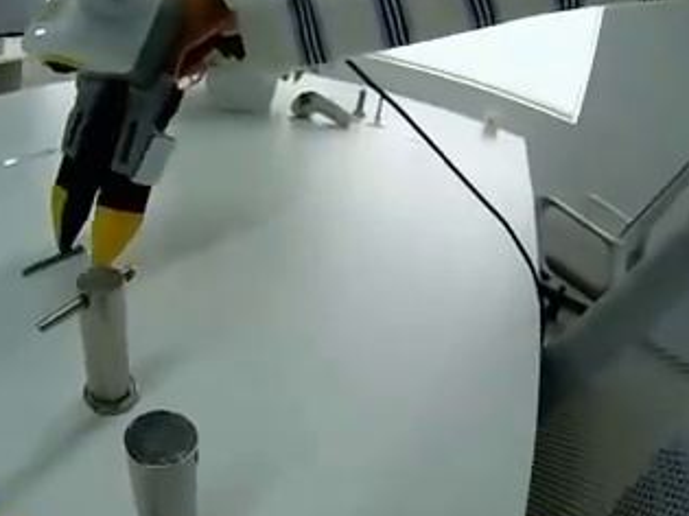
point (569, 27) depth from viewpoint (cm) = 194.4
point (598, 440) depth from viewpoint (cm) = 22.4
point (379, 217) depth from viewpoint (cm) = 47.5
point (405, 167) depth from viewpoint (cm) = 70.9
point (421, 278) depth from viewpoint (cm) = 37.3
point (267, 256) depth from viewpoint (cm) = 34.5
